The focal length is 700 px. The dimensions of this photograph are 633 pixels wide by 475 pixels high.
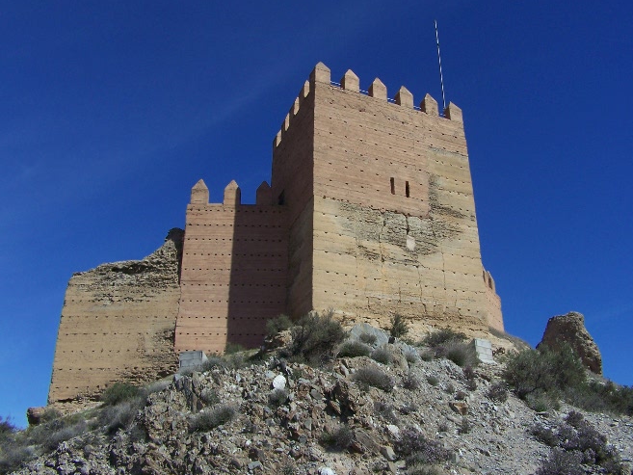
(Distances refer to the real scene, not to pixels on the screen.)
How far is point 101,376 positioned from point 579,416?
11.3 meters

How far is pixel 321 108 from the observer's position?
1858 centimetres

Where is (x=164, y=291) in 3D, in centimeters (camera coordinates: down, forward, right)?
(141, 1837, -399)

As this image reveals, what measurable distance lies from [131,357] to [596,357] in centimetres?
1418

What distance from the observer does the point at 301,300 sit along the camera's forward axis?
16877 mm

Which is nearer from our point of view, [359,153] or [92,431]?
[92,431]

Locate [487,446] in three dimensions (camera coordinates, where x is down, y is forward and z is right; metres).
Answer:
(3.67, 12.12, 3.01)

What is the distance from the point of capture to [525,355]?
16.0 m

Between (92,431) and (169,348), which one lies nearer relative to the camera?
(92,431)

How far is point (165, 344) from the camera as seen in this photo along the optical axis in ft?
58.0

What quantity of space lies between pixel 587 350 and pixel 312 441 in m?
13.6

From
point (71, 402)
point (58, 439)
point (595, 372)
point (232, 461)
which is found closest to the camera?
point (232, 461)

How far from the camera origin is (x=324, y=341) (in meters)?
13.9

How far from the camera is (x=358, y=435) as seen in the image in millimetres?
11375

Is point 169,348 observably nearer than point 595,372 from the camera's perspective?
Yes

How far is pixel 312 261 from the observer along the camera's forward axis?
16495 mm

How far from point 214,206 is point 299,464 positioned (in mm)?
9758

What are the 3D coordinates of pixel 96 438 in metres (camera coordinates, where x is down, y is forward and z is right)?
(3.78, 13.20, -4.13)

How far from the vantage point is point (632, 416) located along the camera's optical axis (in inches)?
601

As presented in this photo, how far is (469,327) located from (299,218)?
5.19 meters

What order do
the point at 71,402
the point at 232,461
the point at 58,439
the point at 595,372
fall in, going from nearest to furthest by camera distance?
the point at 232,461
the point at 58,439
the point at 71,402
the point at 595,372

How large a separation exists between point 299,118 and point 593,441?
11.6m

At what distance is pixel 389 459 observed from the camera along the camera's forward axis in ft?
36.4
